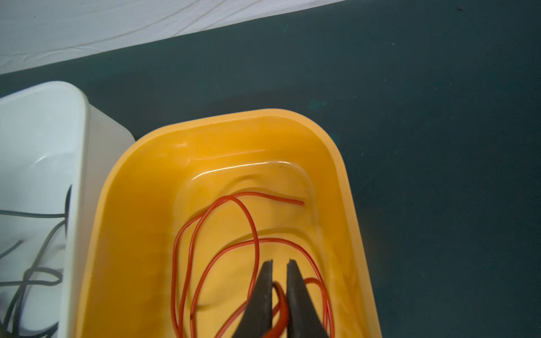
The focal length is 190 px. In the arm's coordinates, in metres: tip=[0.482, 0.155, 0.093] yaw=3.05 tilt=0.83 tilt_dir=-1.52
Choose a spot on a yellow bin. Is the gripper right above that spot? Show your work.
Yellow bin: at (345, 181)
Where the gripper would land: (289, 256)
Error right in the picture ~ 0.039 m
Error up in the picture ~ 0.043 m
Picture right, in the arm's axes = (cos(yaw), sin(yaw)) = (cos(3.05), sin(3.05)) = (-0.996, 0.091)
Picture up, in the arm's axes = (-sin(yaw), cos(yaw)) = (-0.091, -0.996)
Move = error right * picture right + error up * picture up = 0.039 * (-0.996, 0.091) + 0.043 * (-0.091, -0.996) = (-0.043, -0.039) m
Goal = tip + move = (0.482, 0.155) + (-0.043, -0.039) = (0.439, 0.116) m
Length of the move = sqrt((-0.043)**2 + (-0.039)**2) = 0.058 m
Lined up (within 0.02 m)? 0.058 >= 0.02, so no
